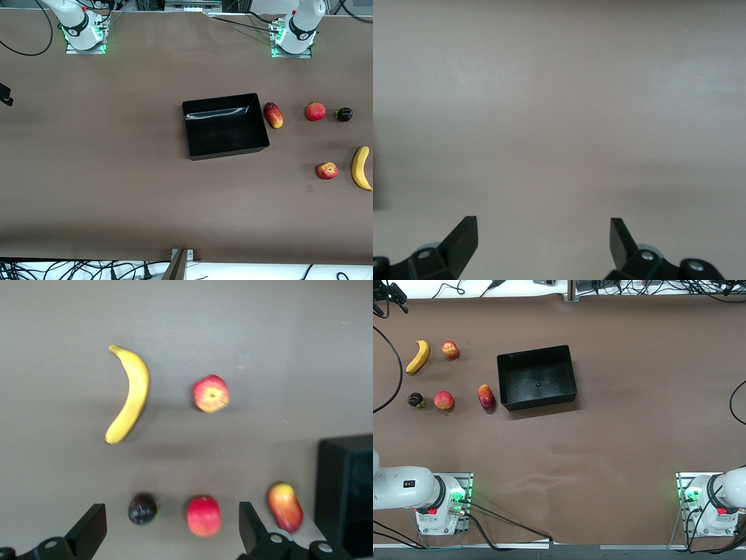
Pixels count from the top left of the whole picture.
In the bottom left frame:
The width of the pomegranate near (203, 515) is 7.0 cm.
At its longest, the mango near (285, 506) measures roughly 10.6 cm.
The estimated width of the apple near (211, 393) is 6.3 cm.
